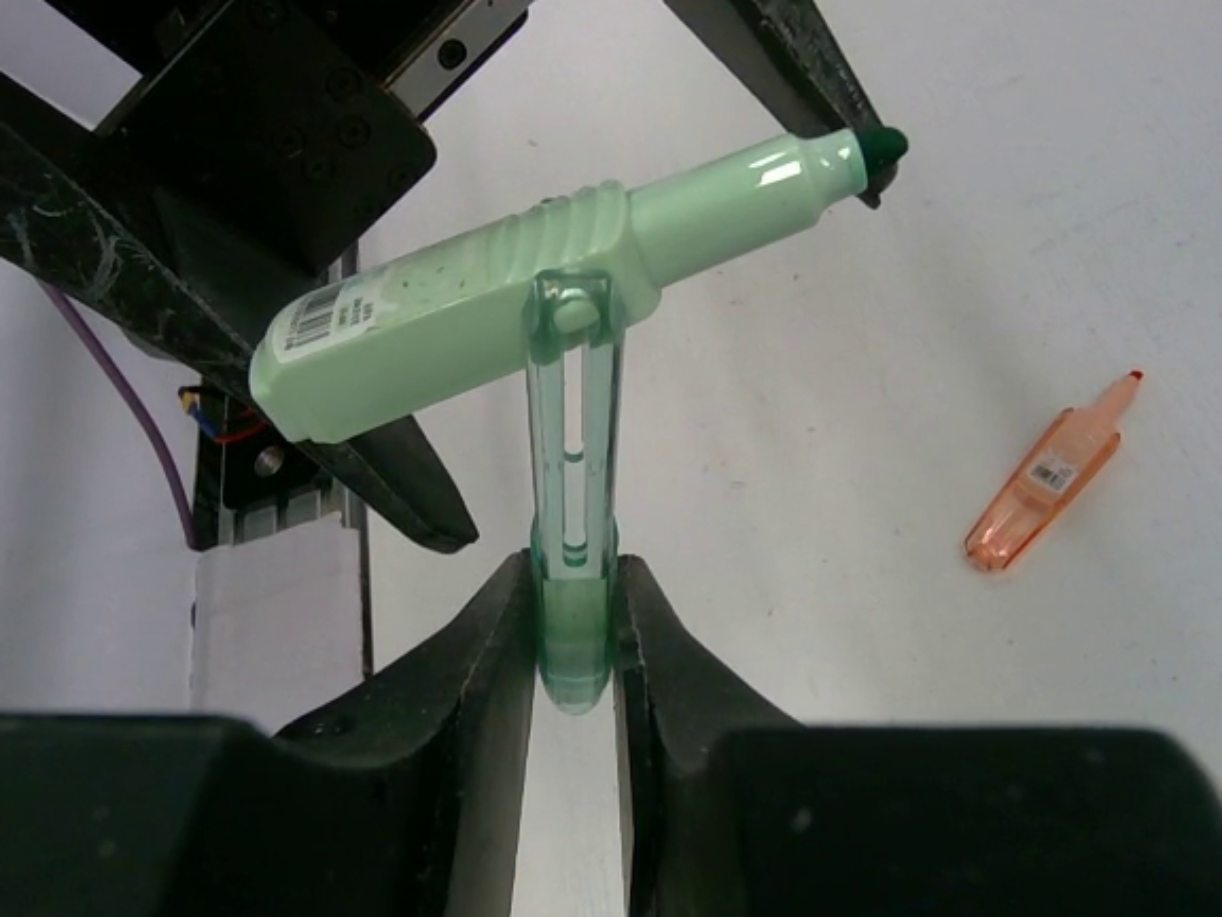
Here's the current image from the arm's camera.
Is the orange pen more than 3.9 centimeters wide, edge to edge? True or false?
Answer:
False
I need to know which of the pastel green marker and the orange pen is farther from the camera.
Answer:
Of the pastel green marker and the orange pen, the camera is farther from the orange pen.
